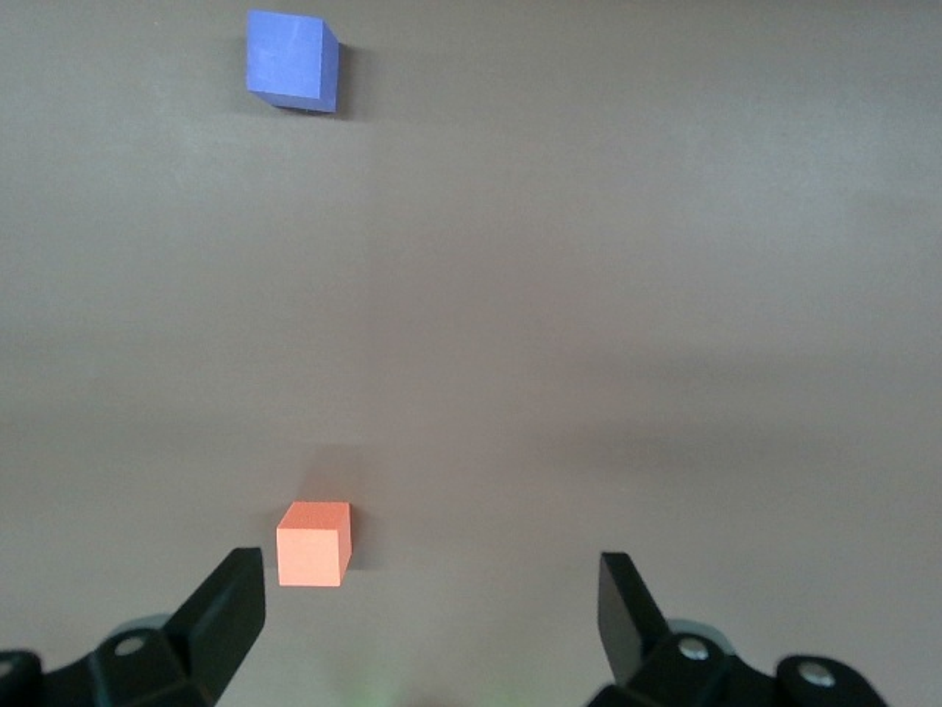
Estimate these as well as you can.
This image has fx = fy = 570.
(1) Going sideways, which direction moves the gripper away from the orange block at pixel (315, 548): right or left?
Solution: Right.
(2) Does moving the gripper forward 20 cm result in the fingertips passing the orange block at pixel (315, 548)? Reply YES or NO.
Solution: NO.
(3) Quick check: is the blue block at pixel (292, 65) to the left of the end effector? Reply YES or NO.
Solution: YES.
